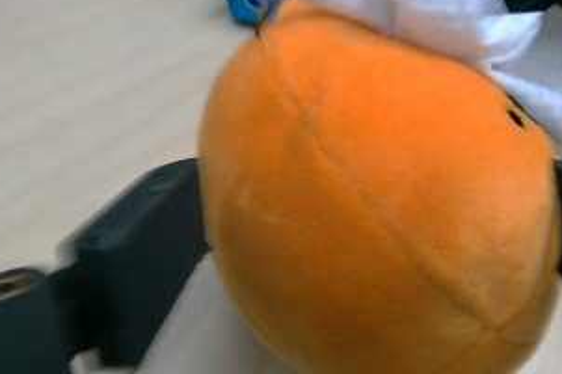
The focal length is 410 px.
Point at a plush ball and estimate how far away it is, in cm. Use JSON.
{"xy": [380, 187], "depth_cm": 7.2}
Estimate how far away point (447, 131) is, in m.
0.08
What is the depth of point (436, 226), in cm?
7.3
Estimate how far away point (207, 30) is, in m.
0.31
